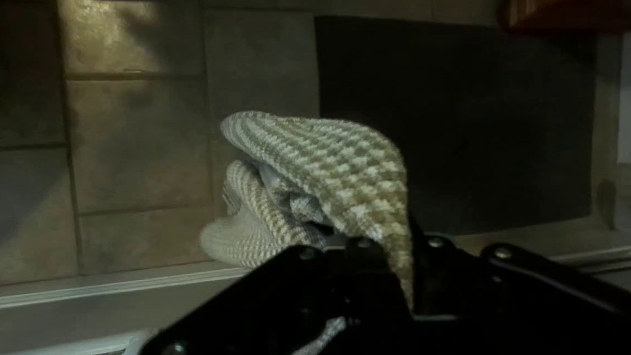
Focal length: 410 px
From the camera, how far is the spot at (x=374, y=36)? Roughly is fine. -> 41 inches
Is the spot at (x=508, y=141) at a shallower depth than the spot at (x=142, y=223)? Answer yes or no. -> No
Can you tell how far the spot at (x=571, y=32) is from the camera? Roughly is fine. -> 47 inches
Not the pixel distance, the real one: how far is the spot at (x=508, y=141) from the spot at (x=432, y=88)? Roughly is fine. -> 11 inches
